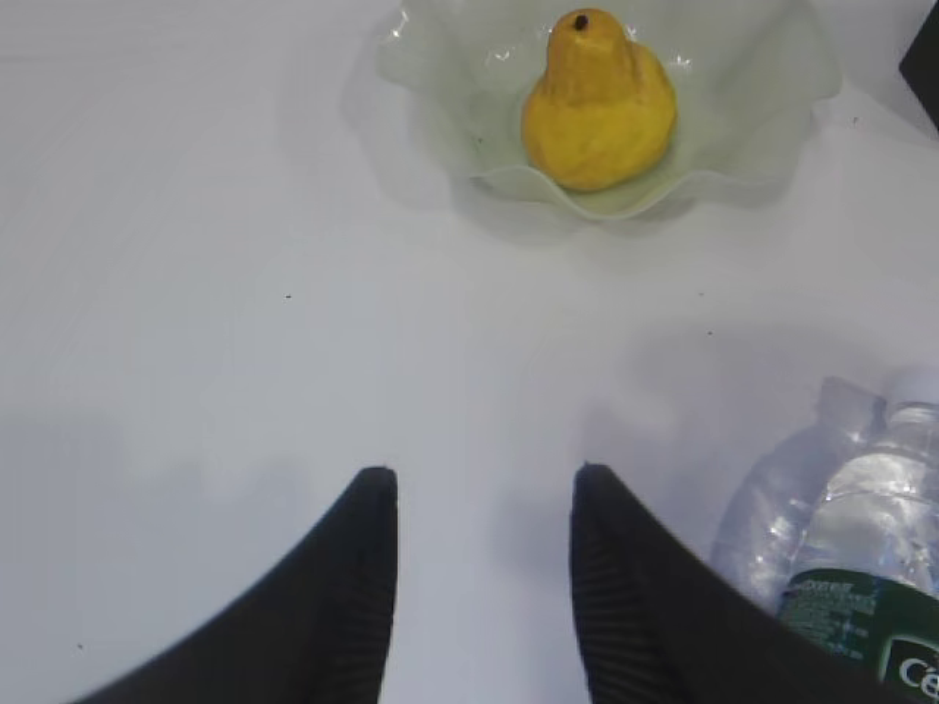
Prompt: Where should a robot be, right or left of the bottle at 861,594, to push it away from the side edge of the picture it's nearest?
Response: right

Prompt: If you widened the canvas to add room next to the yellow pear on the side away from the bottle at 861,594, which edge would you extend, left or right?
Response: left

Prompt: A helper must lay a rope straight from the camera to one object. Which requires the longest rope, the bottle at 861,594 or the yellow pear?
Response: the yellow pear

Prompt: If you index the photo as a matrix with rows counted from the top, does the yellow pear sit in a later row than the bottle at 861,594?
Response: no

